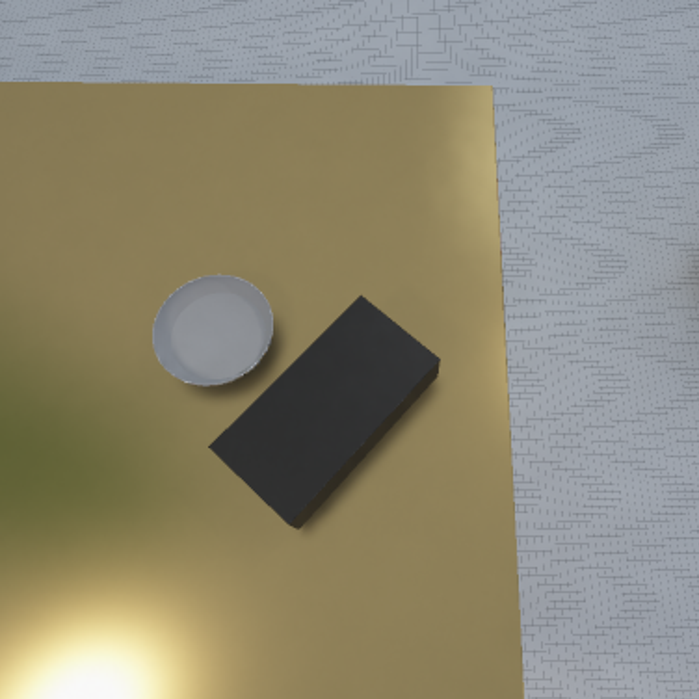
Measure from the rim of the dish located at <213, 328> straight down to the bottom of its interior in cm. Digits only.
2
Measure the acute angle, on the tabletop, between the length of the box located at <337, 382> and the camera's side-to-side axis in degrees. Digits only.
47
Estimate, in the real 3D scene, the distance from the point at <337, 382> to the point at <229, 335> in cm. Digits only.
18
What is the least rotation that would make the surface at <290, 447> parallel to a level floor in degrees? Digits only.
0
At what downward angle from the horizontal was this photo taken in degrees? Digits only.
68
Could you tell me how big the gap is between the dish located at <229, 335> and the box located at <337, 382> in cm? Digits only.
5
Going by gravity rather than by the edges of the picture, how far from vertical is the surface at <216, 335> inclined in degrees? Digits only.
90
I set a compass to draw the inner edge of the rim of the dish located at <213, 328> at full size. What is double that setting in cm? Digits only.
15
